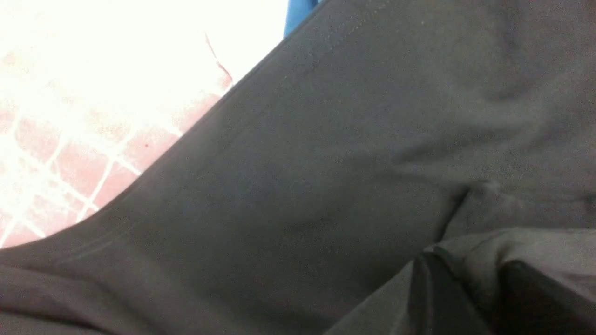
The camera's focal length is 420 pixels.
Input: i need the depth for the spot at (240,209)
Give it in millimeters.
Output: approximately 284mm
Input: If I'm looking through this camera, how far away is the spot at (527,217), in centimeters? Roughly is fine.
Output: approximately 24cm
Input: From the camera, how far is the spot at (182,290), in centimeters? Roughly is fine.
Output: approximately 28cm
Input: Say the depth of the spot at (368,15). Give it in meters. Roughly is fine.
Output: approximately 0.27m
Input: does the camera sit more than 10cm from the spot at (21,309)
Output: yes
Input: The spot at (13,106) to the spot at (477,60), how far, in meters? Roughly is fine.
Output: approximately 0.35m
